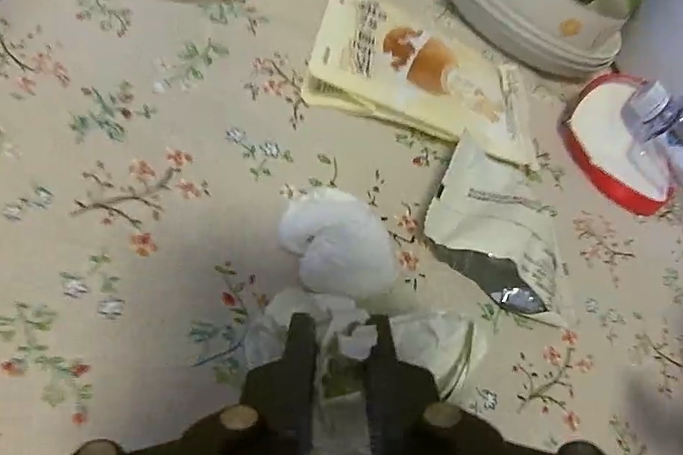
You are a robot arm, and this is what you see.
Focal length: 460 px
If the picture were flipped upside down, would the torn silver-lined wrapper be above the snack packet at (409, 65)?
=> yes
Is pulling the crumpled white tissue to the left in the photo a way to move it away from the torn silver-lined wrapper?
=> yes
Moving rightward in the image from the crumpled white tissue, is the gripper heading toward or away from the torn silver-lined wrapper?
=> toward
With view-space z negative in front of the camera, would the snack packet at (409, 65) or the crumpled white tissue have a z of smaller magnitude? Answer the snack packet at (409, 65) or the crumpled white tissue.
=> the crumpled white tissue
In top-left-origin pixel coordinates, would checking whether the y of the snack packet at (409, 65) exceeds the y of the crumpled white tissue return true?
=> no
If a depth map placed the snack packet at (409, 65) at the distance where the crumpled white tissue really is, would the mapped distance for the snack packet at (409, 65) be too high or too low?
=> too low
